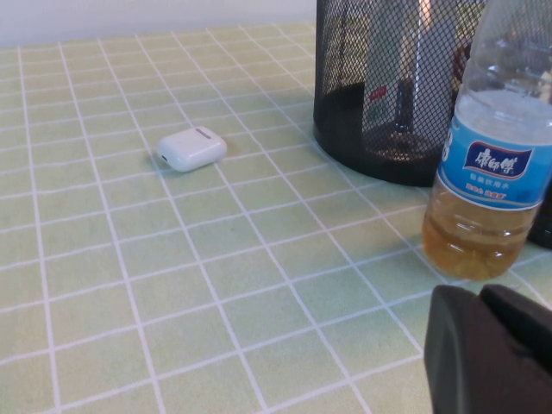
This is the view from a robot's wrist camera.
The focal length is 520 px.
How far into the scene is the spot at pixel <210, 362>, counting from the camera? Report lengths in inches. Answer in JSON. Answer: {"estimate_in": 11.5}
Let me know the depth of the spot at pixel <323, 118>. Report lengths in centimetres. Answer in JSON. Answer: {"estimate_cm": 47.5}
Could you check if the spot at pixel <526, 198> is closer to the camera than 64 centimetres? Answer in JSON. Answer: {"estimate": true}
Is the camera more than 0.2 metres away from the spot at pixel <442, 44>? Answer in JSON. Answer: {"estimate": true}
